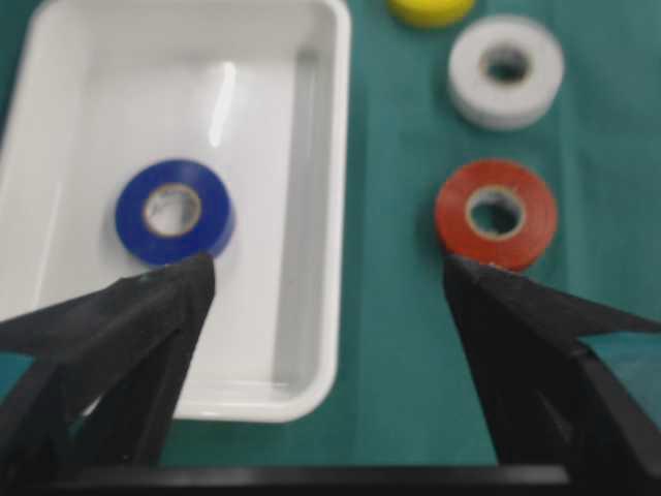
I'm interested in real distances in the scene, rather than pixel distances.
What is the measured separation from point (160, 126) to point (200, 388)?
0.19m

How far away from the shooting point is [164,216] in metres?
0.43

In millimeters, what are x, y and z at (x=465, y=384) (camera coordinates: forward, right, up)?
(391, 86, -84)

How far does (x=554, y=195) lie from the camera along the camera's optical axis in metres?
0.43

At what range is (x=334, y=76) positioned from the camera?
429 millimetres

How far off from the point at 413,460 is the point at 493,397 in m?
0.26

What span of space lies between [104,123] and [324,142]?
0.17 metres

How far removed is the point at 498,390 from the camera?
0.13 m

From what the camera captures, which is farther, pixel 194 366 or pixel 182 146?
pixel 182 146

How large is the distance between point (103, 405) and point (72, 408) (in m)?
0.04

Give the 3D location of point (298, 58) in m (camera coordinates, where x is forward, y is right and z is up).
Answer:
(0.483, -0.015, 0.136)

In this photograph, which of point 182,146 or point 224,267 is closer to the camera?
point 224,267

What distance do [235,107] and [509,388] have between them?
377 mm

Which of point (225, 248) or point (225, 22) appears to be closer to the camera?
point (225, 248)

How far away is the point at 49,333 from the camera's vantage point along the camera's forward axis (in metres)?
0.11

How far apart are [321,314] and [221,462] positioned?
0.11 meters

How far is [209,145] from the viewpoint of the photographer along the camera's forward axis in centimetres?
46.2

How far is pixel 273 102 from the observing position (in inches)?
18.56

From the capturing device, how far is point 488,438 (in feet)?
1.24

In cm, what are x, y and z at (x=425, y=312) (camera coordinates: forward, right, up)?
(40.9, 6.5, -4.3)

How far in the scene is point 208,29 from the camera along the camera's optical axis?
1.555 feet
